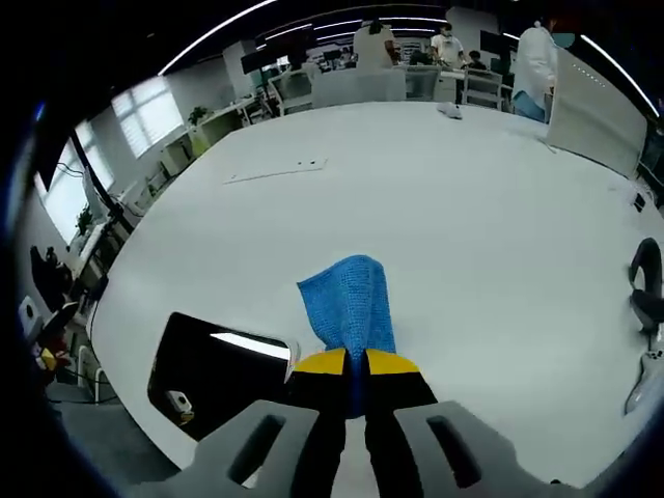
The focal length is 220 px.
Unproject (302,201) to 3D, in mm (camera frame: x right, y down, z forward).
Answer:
(-76, -87, 367)

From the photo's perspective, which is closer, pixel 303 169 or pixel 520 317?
pixel 520 317

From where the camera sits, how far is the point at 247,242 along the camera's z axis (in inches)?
12.84

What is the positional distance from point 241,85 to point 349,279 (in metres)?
6.12

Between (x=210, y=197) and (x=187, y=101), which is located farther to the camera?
(x=187, y=101)

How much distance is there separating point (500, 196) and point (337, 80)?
92.8cm

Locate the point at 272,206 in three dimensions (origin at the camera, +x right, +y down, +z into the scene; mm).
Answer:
(-134, -81, 375)

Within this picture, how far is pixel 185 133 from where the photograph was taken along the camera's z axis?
2893 millimetres

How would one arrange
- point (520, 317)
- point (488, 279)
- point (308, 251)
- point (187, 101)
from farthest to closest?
point (187, 101) → point (308, 251) → point (488, 279) → point (520, 317)

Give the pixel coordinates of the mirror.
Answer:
(213, 368)

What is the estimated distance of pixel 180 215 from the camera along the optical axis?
1.488 feet

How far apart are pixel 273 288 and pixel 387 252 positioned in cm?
15.1

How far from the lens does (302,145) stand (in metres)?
0.54

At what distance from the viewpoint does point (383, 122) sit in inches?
22.70

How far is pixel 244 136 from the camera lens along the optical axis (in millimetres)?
781

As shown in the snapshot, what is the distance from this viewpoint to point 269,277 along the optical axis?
274 mm

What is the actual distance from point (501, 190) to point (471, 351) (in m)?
0.30

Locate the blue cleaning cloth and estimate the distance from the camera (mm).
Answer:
(351, 305), 118 mm

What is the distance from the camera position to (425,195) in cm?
33.0
